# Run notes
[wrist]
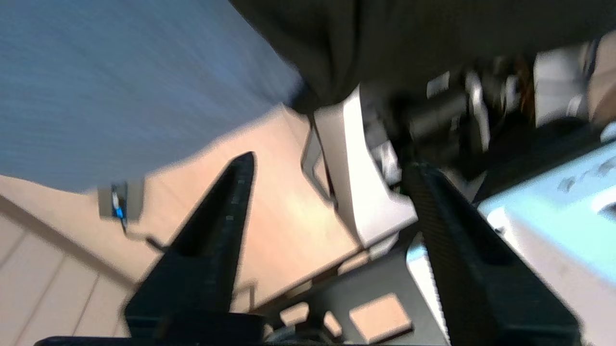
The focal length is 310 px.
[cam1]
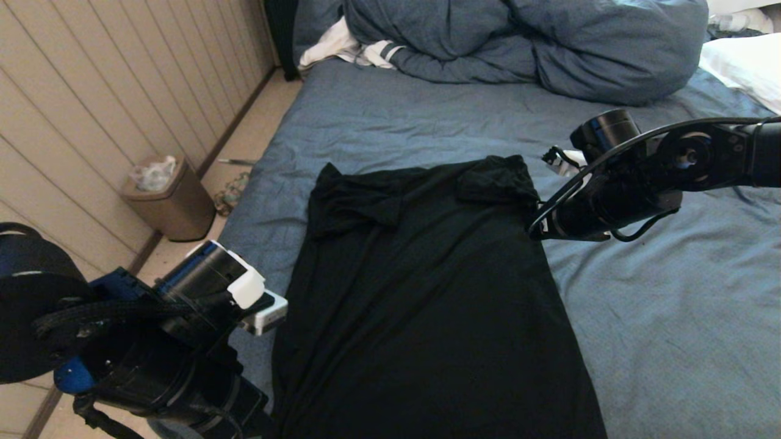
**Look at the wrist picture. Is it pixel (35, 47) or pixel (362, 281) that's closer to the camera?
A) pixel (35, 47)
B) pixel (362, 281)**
A

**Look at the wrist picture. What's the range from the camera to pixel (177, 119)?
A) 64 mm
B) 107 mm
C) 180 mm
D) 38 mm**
C

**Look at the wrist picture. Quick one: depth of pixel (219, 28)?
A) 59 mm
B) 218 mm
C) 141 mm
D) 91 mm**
C

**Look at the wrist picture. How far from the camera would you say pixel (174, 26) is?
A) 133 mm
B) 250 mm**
A

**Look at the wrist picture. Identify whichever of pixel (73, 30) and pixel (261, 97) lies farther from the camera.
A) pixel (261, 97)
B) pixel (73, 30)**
A

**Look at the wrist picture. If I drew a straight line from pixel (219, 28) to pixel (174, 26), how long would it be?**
19 mm

